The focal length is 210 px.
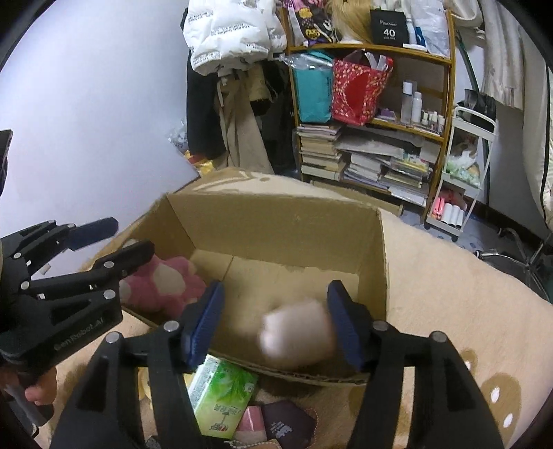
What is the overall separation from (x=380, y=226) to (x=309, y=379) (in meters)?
0.127

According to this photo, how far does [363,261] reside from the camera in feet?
0.731

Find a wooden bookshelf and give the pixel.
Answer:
(446, 114)

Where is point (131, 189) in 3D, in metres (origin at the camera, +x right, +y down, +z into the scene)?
(-0.800, -0.220, 0.971)

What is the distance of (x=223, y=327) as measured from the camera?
22.2cm

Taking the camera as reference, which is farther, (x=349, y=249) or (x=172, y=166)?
(x=172, y=166)

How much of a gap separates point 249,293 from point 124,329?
0.199 meters

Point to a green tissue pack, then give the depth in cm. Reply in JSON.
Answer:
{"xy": [221, 397], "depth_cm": 12.6}

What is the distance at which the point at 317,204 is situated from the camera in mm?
192

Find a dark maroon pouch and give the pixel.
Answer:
(286, 425)

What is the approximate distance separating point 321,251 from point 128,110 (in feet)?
3.799

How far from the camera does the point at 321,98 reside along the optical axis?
2.397 feet

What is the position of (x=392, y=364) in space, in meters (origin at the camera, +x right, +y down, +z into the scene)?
(0.038, 0.045, 0.052)

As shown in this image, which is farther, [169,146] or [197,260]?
[169,146]

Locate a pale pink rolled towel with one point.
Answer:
(297, 334)

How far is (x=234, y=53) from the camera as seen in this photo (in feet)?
1.684

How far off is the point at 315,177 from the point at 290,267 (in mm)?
911

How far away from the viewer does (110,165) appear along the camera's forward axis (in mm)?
820

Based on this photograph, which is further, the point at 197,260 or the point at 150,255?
the point at 197,260

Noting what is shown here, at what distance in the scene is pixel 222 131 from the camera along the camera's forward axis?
3.129 ft

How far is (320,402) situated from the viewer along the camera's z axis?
0.154 metres
